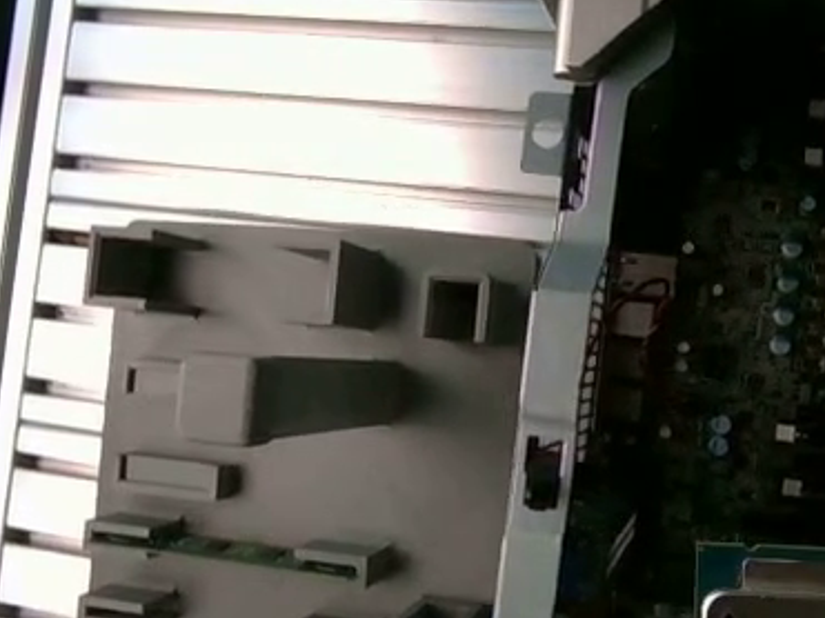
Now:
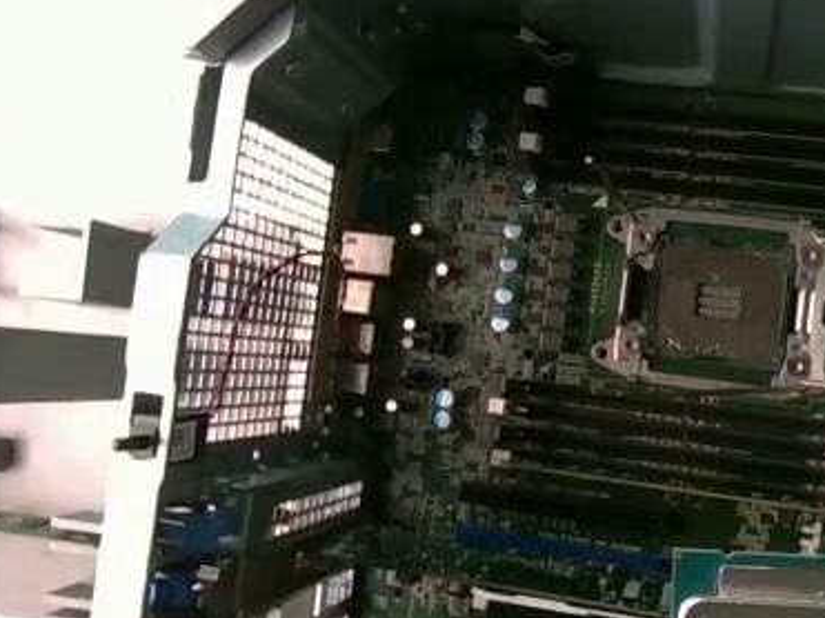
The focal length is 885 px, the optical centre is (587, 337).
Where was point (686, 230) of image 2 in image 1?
out of view
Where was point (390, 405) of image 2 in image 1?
[664, 432]
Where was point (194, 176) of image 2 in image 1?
[565, 204]
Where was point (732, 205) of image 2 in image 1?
out of view
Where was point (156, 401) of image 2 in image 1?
[555, 445]
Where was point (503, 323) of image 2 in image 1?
[784, 346]
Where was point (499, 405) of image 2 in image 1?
[788, 432]
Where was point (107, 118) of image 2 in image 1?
[330, 132]
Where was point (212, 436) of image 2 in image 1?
hidden
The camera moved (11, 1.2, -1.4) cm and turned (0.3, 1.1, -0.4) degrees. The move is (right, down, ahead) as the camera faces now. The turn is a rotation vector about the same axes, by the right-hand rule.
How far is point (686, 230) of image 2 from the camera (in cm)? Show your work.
In image 1: out of view, so can't triangulate
Depth by eye ≈ 37.6 cm
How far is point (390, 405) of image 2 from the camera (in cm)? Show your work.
In image 1: (664, 432)
Lens distortion: small
Corrected for the turn = (664, 432) rotated by (-0.3, -1.1, 0.4) degrees = (646, 437)
Disparity in x = 646 − 390 = 256 px
Pixels from centre = 646 − 587 = 59 px
Depth = (focal length × move right − pixels from centre × move ahead) / disparity = (885 × 11 − 59 × (-1.4)) / 256 = (9735 − (-82.6)) / 256 = 9817.6 / 256 = 38.4 cm
